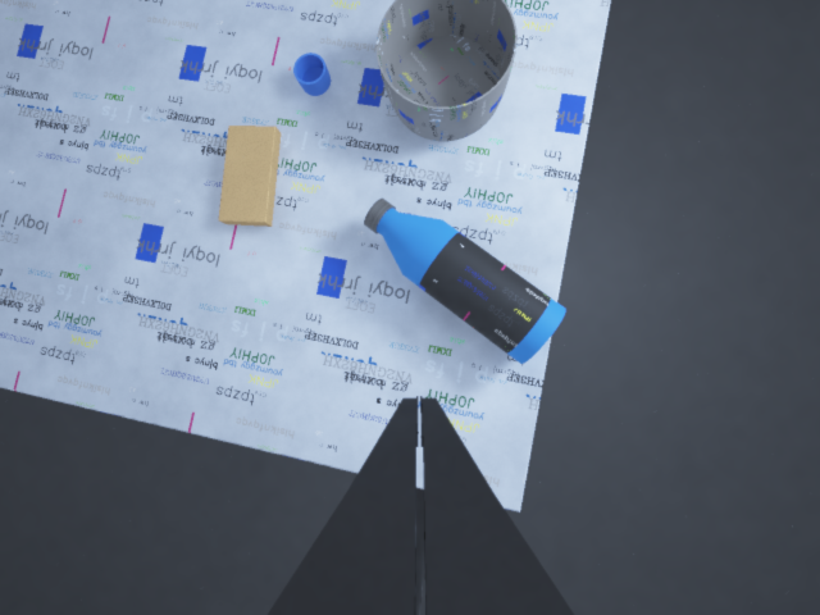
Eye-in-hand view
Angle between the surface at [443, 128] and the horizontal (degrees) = 86 degrees
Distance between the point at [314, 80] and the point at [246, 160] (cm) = 11 centimeters
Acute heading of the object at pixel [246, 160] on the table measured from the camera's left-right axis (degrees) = 86 degrees
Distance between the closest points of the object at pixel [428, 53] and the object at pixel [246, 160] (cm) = 12 centimeters
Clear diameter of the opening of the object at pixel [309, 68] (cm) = 3 centimeters
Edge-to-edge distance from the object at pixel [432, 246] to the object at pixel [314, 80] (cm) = 14 centimeters
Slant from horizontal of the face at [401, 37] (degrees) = 86 degrees
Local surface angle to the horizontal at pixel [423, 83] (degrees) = 0 degrees
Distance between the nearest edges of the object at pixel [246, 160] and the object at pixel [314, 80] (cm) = 5 centimeters
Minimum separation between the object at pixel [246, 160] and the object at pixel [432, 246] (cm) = 10 centimeters
